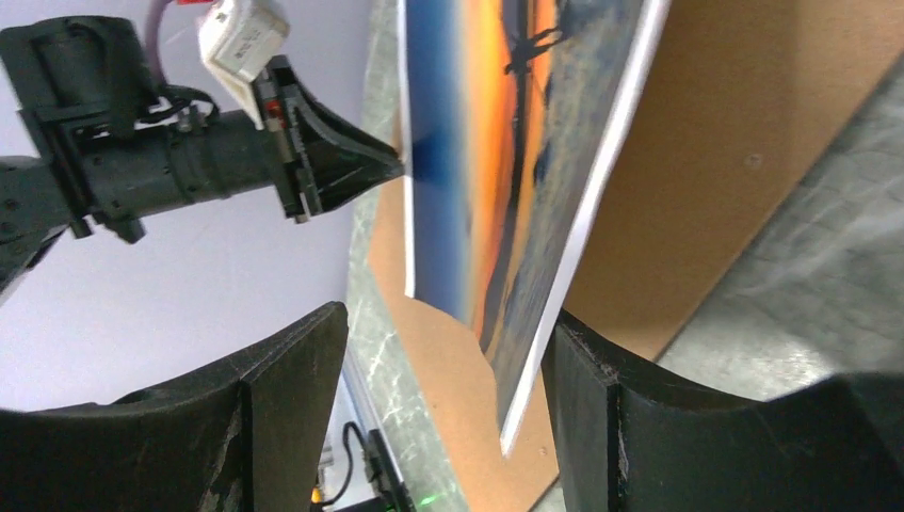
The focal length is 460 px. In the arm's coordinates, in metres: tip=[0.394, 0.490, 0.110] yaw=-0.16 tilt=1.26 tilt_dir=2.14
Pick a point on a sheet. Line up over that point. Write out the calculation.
Sheet: pixel (526, 68)
Going straight down, the gripper lands at: (641, 292)
Gap right in the picture ≈ -0.064 m
Gap up in the picture ≈ 0.104 m
Picture right, in the arm's axes = (cos(yaw), sin(yaw)) = (cos(-0.16), sin(-0.16)) = (0.987, -0.159)
Picture up, in the arm's axes = (-sin(yaw), cos(yaw)) = (0.159, 0.987)
Move = gap right * picture right + gap up * picture up = -0.064 * (0.987, -0.159) + 0.104 * (0.159, 0.987) = (-0.047, 0.113) m
New position = tip + move = (0.394, 0.490) + (-0.047, 0.113) = (0.347, 0.603) m
Length of the move = sqrt((-0.047)^2 + 0.113^2) = 0.122 m
Already lined up (within 0.02 m)? 0.122 >= 0.02, so no
